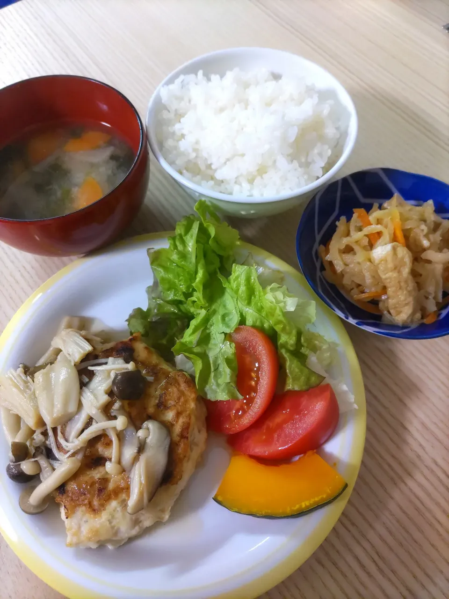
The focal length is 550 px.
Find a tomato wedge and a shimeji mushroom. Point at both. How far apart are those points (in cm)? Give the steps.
Tomato wedge: pixel (290, 425), depth ≈ 28.5 cm
Shimeji mushroom: pixel (149, 466), depth ≈ 26.6 cm
Difference in the image plane ≈ 7.2 cm
Depth difference = 28.5 - 26.6 = 1.9 cm
Distance = √(difference in the image plane² + depth difference²) = √(7.2² + 1.9²) = 7.4 cm
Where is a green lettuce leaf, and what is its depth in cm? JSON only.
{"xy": [220, 308], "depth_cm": 31.5}
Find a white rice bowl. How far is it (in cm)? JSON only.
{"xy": [248, 131], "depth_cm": 34.0}
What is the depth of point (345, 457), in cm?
27.9
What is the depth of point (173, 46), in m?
0.456
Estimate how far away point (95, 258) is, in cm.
33.2
